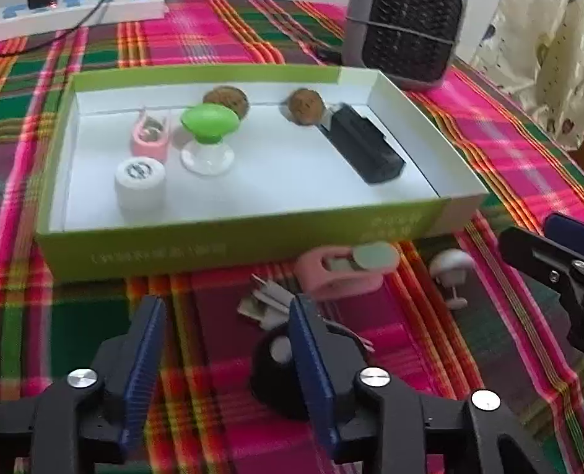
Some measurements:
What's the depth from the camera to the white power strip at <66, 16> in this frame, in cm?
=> Estimated at 32.3 cm.
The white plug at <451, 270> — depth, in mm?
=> 188 mm or so.
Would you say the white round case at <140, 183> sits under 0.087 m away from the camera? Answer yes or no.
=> no
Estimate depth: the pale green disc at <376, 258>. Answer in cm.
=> That's 17.7 cm.
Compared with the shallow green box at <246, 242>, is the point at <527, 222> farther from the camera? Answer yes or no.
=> yes
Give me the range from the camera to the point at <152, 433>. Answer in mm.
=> Somewhere near 125 mm.
